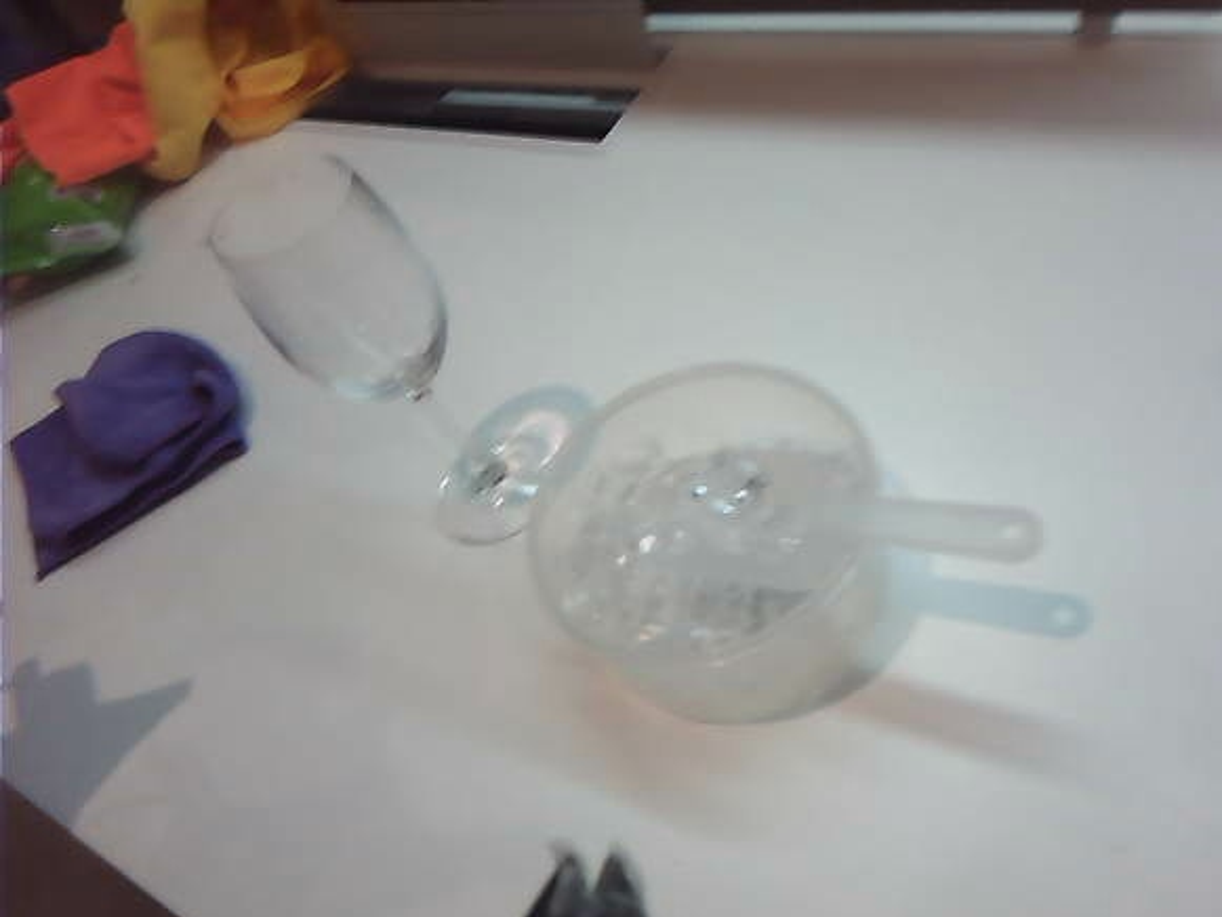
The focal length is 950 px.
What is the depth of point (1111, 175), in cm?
54.8
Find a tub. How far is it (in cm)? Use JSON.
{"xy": [703, 547], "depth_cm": 40.7}
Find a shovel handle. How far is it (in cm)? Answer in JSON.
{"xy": [960, 528], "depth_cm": 41.4}
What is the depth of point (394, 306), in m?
0.408
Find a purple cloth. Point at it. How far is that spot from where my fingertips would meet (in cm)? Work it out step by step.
Where the fingertips would meet: pixel (595, 874), depth ≈ 9.6 cm
Purple cloth: pixel (127, 430), depth ≈ 62.9 cm
Ahead = object depth − fingertip depth = 62.9 − 9.6 = 53.3 cm
Right of the fingertips ≈ -35.6 cm
Down from the fingertips ≈ -8.4 cm
Distance = √(ahead² + right² + down²) = √(53.3² + (-35.6)² + (-8.4)²) = 64.6 cm
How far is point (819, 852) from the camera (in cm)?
37.9
